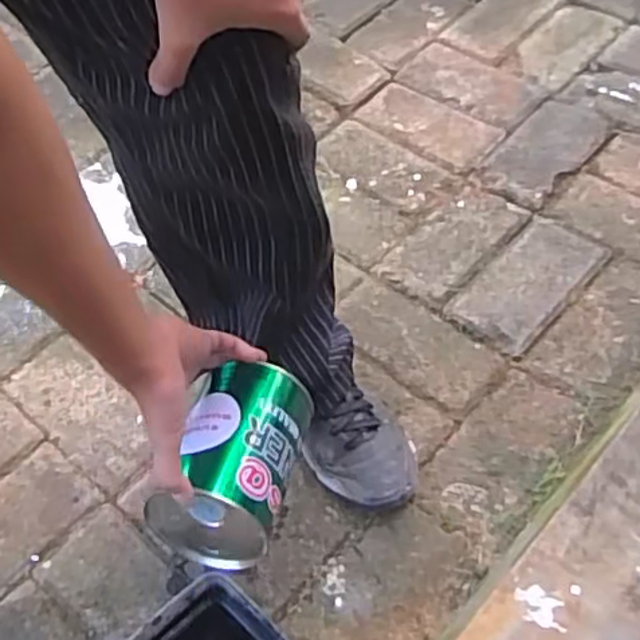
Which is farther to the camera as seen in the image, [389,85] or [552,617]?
[389,85]

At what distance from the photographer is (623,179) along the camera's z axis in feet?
3.604

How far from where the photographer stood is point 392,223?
1.075 meters

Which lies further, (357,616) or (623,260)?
(623,260)

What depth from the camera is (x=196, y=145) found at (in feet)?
1.774

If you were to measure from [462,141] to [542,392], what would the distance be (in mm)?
426

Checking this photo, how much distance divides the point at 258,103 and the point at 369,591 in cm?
48.4

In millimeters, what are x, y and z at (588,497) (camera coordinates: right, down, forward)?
(216, 144, 657)

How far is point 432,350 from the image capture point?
941 millimetres

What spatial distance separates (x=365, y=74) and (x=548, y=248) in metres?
0.428

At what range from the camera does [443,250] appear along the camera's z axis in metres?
1.034

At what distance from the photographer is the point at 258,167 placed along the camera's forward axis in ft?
1.810

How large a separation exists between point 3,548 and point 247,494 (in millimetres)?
355

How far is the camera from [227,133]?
0.523 metres

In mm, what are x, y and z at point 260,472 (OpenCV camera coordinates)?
(-44, 114, 586)

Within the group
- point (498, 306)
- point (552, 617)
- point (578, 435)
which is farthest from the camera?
point (498, 306)

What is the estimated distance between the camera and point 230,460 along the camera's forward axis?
0.597 m

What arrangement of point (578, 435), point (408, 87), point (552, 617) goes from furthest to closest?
point (408, 87)
point (578, 435)
point (552, 617)

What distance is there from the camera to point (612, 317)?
0.959 metres

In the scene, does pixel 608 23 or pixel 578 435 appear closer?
pixel 578 435

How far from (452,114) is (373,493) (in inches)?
25.58

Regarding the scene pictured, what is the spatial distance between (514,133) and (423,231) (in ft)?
0.737

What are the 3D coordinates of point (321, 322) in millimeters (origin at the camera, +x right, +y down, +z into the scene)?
(1, 3, 774)
